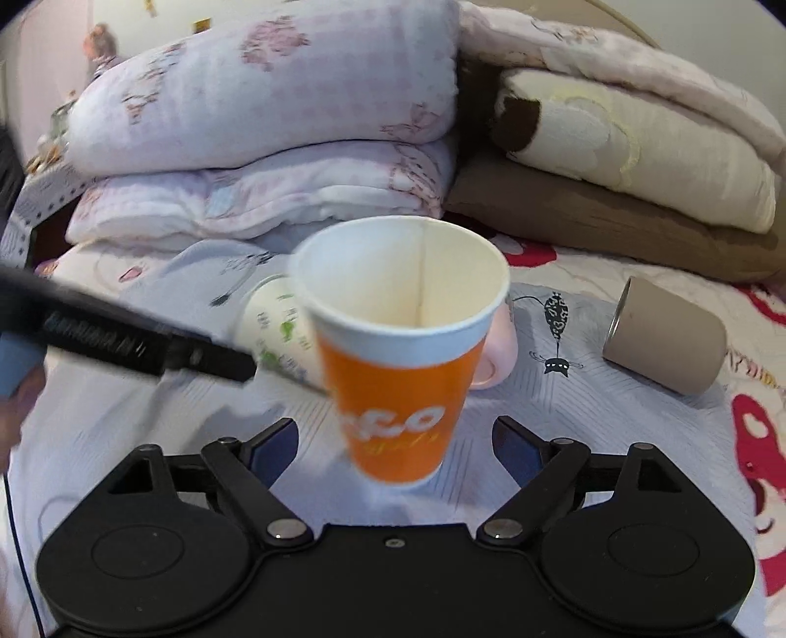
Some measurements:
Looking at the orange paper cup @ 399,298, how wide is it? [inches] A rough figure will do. Around 3 in
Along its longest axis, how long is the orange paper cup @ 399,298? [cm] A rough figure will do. Around 11 cm
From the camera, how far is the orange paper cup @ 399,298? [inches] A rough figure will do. Around 7 in
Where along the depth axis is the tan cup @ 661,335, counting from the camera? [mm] Around 228 mm
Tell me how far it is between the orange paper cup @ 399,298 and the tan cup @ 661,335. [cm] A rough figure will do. Around 21 cm
